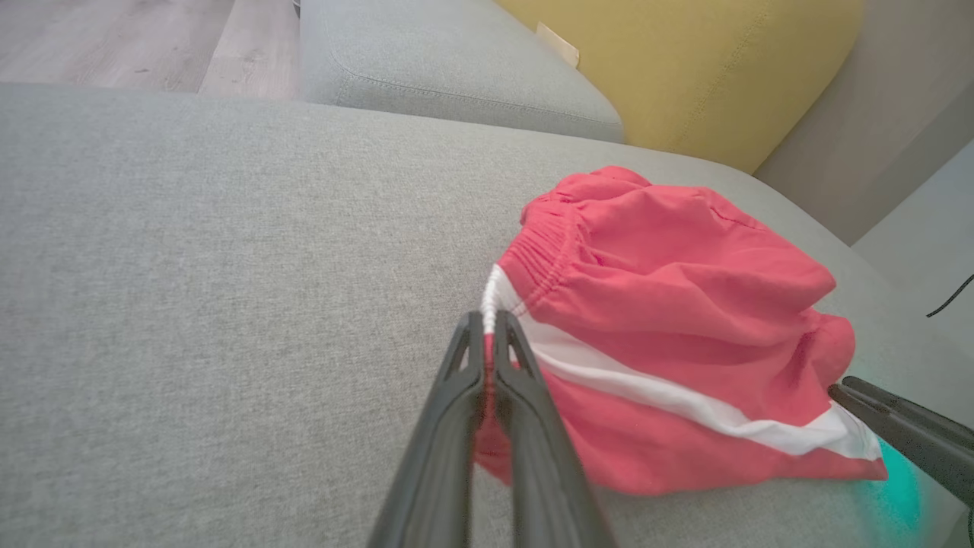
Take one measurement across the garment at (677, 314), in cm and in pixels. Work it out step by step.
True span ~ 13.5 cm
Opposite edges: (669, 187), (690, 490)
Span in pixels = sqrt((690 - 669)**2 + (490 - 187)**2) = 304 px
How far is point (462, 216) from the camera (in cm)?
24.8
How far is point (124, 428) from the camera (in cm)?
12.1
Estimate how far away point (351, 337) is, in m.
0.168
